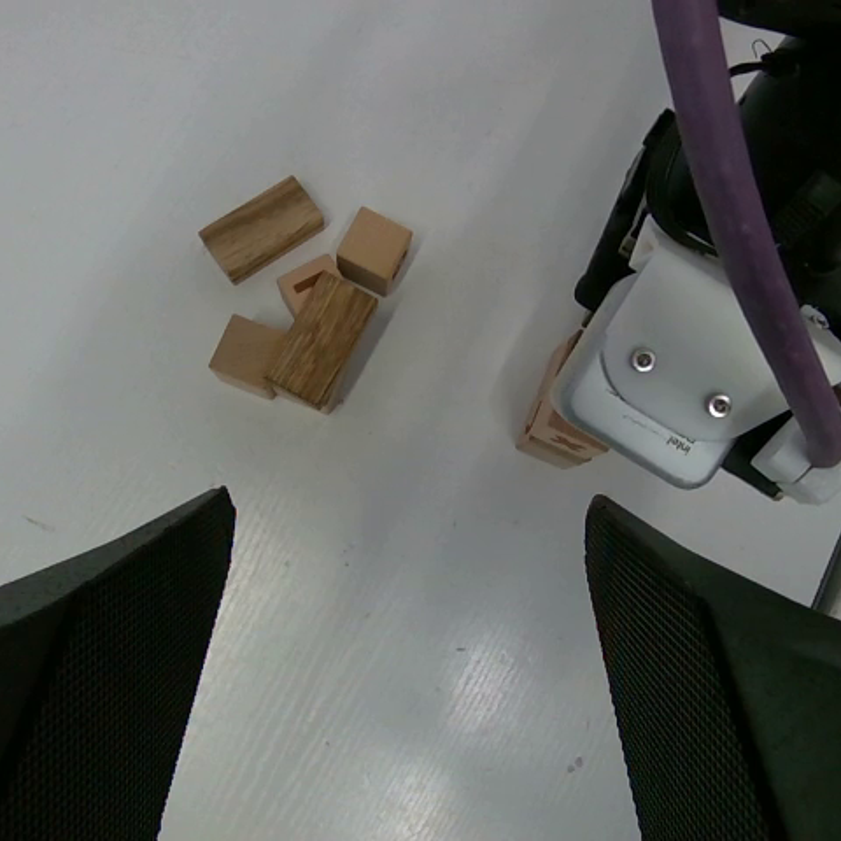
how far left-right is the loose wood blocks at <298, 296> relative to the hand
a. left by 63 mm
b. right by 63 mm
a
distance left right from fingers to the white housing at <663, 395>?
a. right by 57 mm
b. left by 57 mm
a
Estimate the distance from the camera to the loose wood blocks at <298, 296>.
a. 340 mm
b. 478 mm
a
In gripper-forward terms, how far away is the white housing at <663, 395> from the tips, in millimetres?
21 mm
